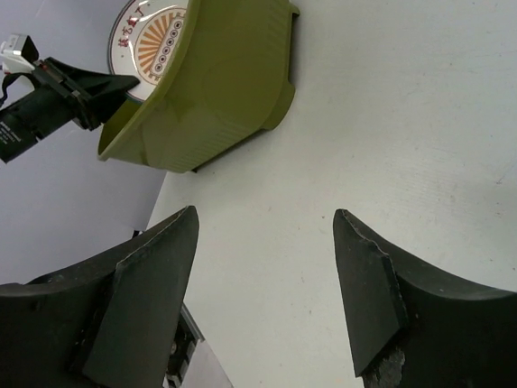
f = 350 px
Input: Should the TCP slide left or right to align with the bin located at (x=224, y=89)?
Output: left
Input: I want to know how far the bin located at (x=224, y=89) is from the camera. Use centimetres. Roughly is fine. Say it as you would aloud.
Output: forty-one centimetres
